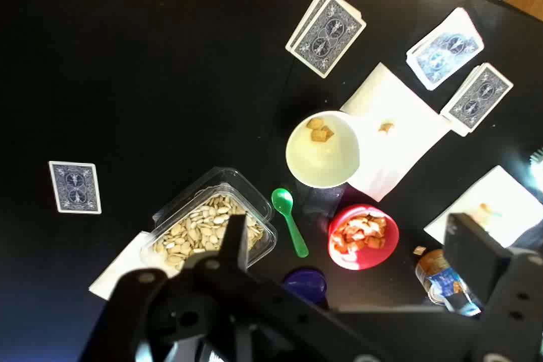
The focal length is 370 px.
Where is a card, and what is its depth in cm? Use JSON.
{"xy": [74, 177], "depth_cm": 56.2}
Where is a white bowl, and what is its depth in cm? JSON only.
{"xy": [322, 162], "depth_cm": 56.3}
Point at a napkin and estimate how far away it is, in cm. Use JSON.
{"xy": [382, 103], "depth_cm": 54.5}
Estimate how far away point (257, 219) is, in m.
0.562
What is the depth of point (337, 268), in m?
0.703
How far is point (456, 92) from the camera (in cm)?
55.0
